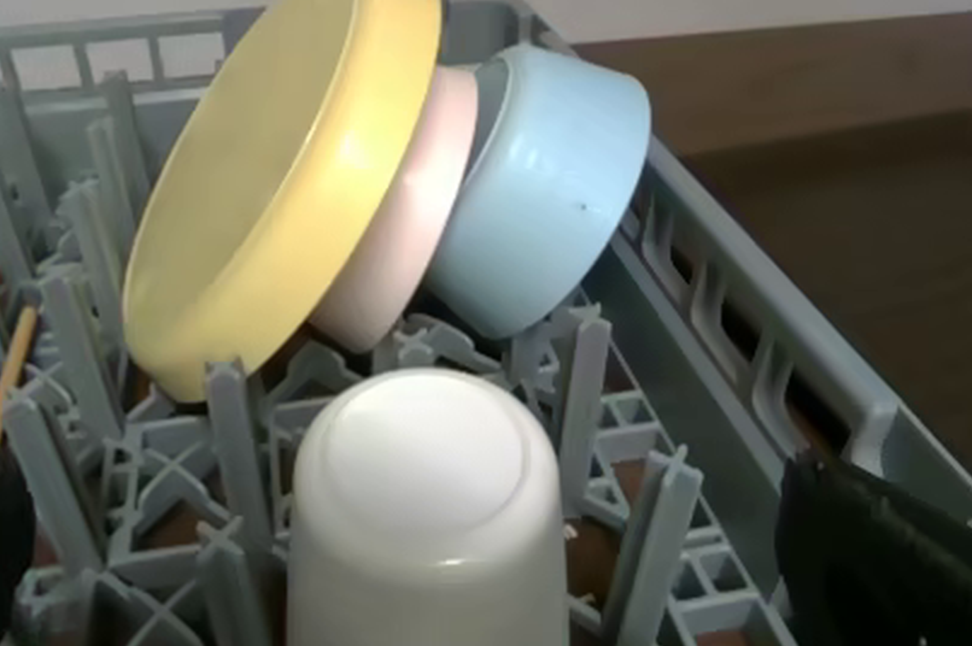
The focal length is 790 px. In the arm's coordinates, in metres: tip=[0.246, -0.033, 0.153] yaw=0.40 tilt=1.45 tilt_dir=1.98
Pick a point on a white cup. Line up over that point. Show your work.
White cup: at (420, 504)
Going straight down, the gripper lands: below the picture
Error right in the picture ≈ 0.005 m
Error up in the picture ≈ 0.039 m
Picture right, in the arm's axes = (cos(yaw), sin(yaw)) = (cos(0.40), sin(0.40)) = (0.921, 0.389)
Picture up, in the arm's axes = (-sin(yaw), cos(yaw)) = (-0.389, 0.921)
Move = error right · picture right + error up · picture up = 0.005 · (0.921, 0.389) + 0.039 · (-0.389, 0.921) = (-0.011, 0.038) m
Target = tip + move = (0.246, -0.033) + (-0.011, 0.038) = (0.235, 0.005) m
Distance to move = √((-0.011)² + 0.038²) = 0.040 m
Lined up before the move (within 0.02 m)? 0.040 ≥ 0.02, so no
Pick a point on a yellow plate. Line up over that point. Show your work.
Yellow plate: at (293, 167)
Going straight down, the gripper lands: below the picture
Error right in the picture ≈ -0.029 m
Error up in the picture ≈ 0.131 m
Picture right, in the arm's axes = (cos(yaw), sin(yaw)) = (cos(0.40), sin(0.40)) = (0.921, 0.389)
Picture up, in the arm's axes = (-sin(yaw), cos(yaw)) = (-0.389, 0.921)
Move = error right · picture right + error up · picture up = -0.029 · (0.921, 0.389) + 0.131 · (-0.389, 0.921) = (-0.078, 0.109) m
Target = tip + move = (0.246, -0.033) + (-0.078, 0.109) = (0.168, 0.076) m
Distance to move = √((-0.078)² + 0.109²) = 0.134 m
Lined up before the move (within 0.02 m)? 0.134 ≥ 0.02, so no
